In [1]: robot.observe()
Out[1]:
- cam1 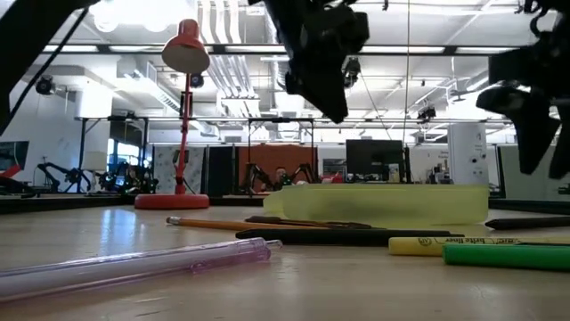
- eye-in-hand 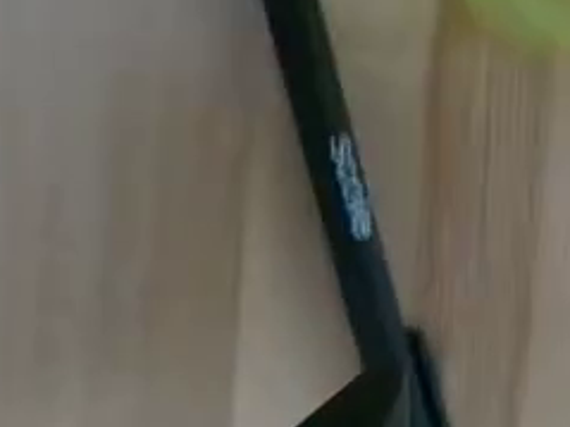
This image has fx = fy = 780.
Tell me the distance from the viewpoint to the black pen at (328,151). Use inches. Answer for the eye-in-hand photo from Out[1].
Depth: 5.7 in.
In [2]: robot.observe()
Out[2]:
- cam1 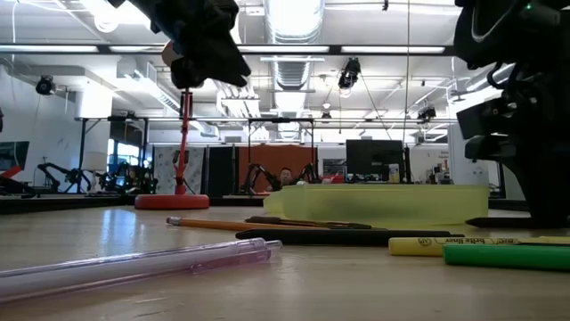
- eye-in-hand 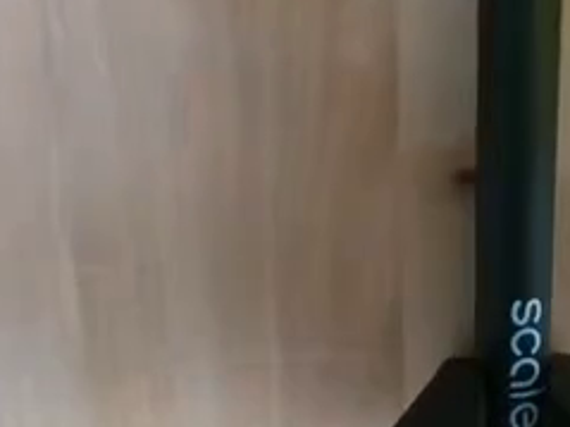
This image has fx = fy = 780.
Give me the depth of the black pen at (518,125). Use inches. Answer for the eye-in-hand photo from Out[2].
3.2 in.
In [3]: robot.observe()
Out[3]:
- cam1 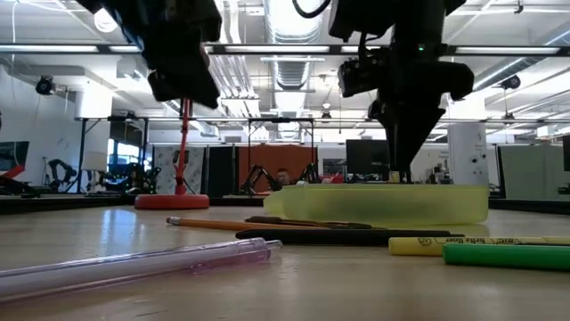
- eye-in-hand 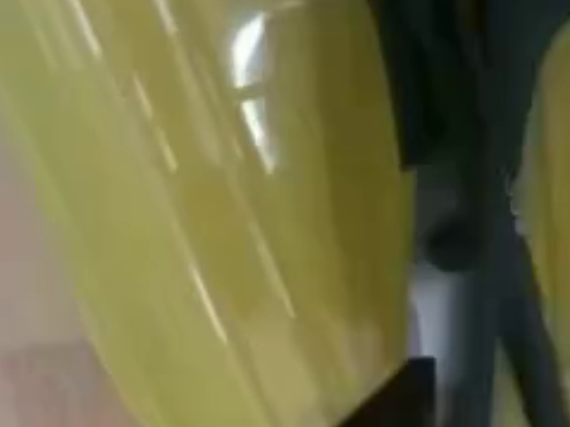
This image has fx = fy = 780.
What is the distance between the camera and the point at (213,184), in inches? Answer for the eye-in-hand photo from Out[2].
Looks like 3.7 in.
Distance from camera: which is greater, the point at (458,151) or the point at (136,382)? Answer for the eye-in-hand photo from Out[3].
The point at (136,382) is further.
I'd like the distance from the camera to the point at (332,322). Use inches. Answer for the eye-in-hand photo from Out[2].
About 3.8 in from the camera.
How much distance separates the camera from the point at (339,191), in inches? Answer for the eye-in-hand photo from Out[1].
Maybe 5.7 in.
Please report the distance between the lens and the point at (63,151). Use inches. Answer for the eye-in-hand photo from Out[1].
Approximately 5.9 in.
